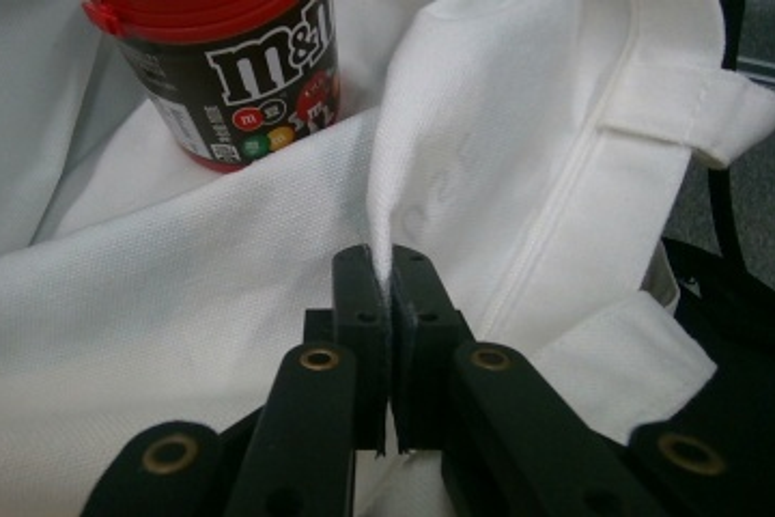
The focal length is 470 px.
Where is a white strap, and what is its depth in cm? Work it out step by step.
Position in the image: (698, 108)
Edges: (684, 142), (711, 69)
Size in pixels = sqrt((711 - 684)^2 + (142 - 69)^2) = 78 px
True size ≈ 2.0 cm
Depth = focal length * true size / size in pixels = 470 * 2.0 / 78 = 12.1 cm
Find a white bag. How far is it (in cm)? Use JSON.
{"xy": [502, 156], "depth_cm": 11.5}
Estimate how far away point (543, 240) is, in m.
0.12
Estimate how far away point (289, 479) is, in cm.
5.1
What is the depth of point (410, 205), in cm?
10.5
